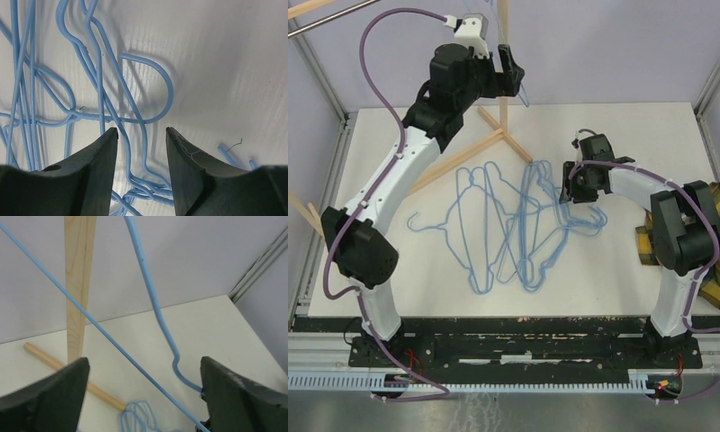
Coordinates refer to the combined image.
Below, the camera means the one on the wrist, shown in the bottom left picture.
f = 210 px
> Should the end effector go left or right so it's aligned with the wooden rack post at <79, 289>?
Left
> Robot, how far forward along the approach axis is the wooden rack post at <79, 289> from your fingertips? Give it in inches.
About 4.3 inches
